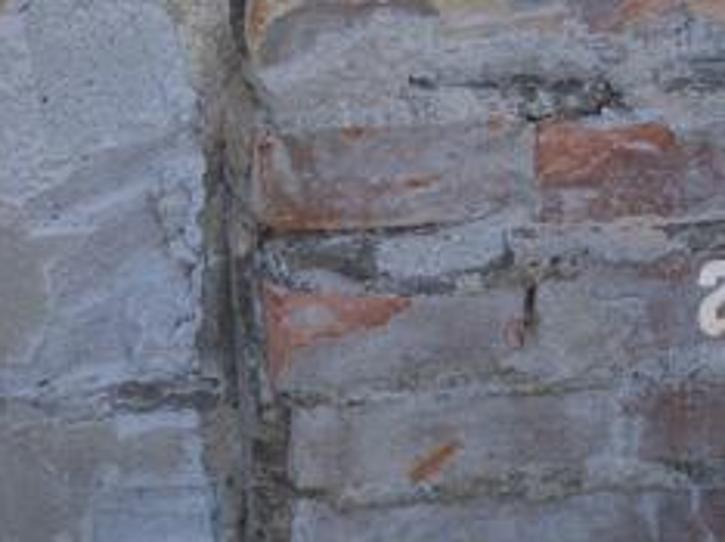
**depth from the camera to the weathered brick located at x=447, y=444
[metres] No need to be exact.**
1.4 m

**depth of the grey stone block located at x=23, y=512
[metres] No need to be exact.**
1.4 m

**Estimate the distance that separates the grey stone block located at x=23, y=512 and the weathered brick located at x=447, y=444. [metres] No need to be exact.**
0.2 m

